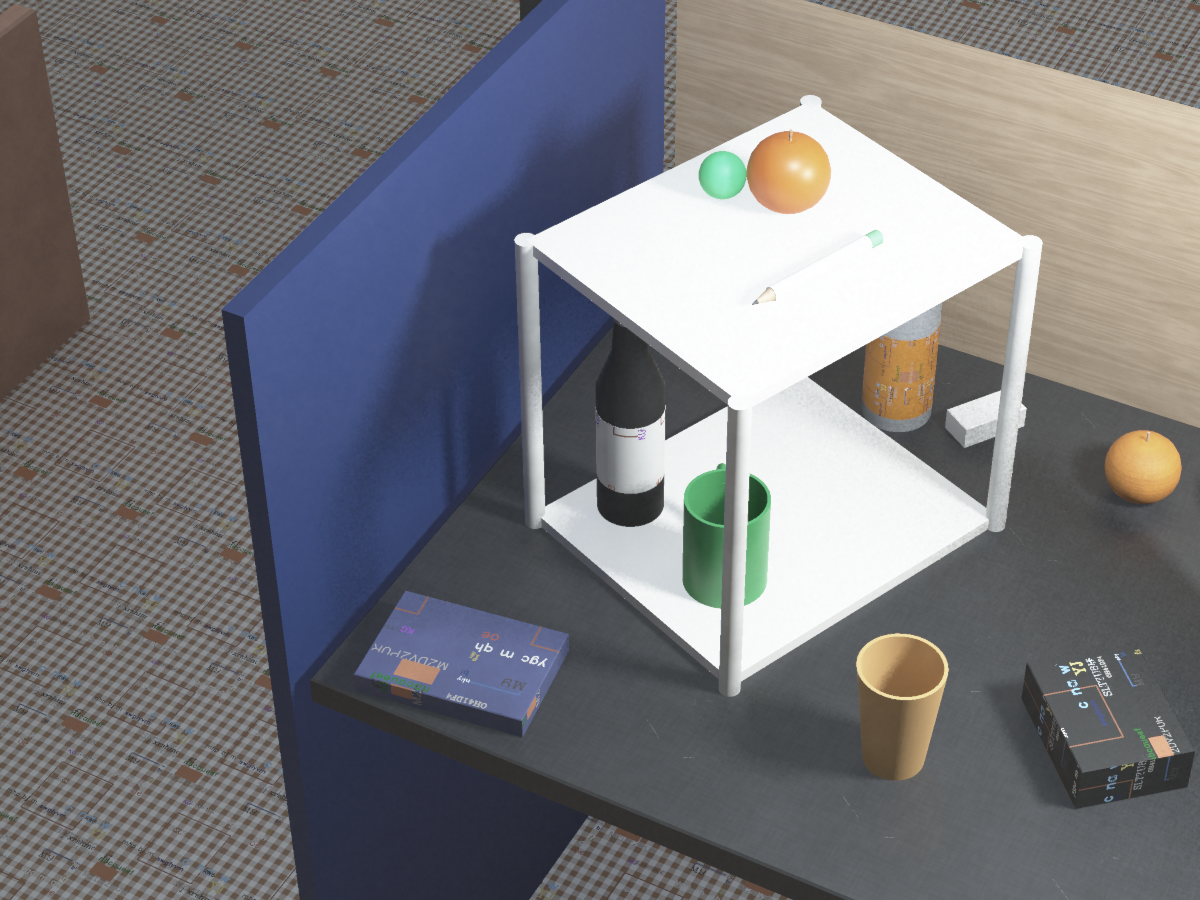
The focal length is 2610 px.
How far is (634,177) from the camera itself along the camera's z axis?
2503 millimetres

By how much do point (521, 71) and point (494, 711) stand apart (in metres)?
0.541

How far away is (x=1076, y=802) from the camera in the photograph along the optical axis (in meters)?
2.065

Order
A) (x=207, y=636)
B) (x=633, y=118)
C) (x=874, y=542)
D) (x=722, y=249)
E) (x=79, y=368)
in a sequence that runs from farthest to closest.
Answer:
(x=79, y=368), (x=207, y=636), (x=633, y=118), (x=874, y=542), (x=722, y=249)

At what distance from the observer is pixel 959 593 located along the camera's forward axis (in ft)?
7.393

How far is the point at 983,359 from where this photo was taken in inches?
98.03

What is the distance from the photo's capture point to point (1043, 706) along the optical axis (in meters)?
2.106

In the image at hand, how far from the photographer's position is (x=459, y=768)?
101.64 inches

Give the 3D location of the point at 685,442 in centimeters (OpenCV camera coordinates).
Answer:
(7.8, -0.7, 238.6)

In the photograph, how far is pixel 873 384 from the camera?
2.390m

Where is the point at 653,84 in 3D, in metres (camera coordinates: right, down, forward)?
(0.051, -0.347, 2.472)

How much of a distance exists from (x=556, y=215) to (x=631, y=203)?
0.739 feet

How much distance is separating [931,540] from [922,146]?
0.382 meters

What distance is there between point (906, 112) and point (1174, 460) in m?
0.403

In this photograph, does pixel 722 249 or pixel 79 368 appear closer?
pixel 722 249

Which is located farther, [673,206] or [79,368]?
[79,368]

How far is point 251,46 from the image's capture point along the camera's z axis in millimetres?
4185

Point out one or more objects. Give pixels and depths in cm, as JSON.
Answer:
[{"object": "box", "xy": [977, 419], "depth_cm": 238.9}, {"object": "cup", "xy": [898, 702], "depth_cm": 201.9}]
